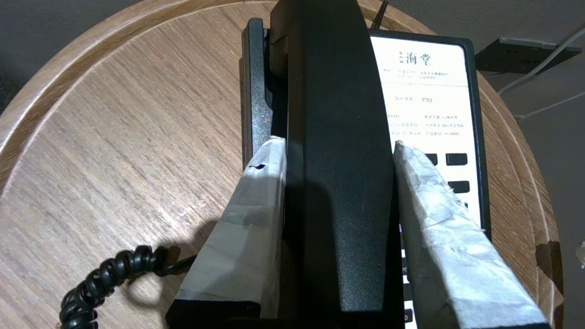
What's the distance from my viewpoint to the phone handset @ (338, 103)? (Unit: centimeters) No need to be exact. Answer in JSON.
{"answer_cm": 11}
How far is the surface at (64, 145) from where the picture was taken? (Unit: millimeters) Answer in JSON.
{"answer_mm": 227}
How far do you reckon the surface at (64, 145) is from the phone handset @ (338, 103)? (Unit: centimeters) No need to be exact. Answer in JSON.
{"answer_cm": 20}
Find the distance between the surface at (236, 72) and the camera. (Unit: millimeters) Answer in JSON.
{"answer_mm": 263}
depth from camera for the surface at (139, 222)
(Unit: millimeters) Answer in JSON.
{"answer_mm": 227}
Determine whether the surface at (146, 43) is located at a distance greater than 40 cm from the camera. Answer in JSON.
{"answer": false}
